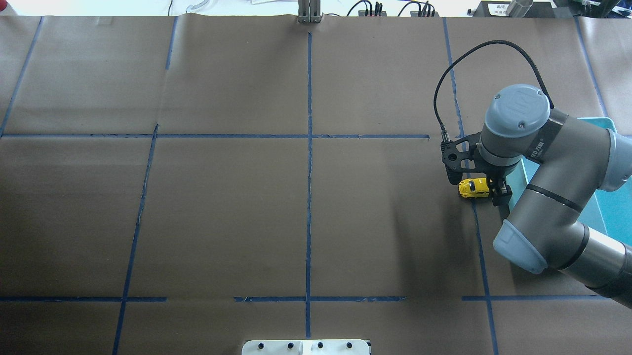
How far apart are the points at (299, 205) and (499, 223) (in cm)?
47.9
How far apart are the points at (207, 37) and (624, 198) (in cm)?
113.6
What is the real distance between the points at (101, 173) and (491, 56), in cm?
109.5
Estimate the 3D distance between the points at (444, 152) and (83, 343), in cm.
82.5
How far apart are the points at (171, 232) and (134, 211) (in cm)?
10.7
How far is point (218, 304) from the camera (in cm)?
75.2
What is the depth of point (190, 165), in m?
0.864
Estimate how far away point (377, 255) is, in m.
0.791
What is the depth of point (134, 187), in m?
0.847
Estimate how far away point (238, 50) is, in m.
0.988
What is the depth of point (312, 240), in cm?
80.0
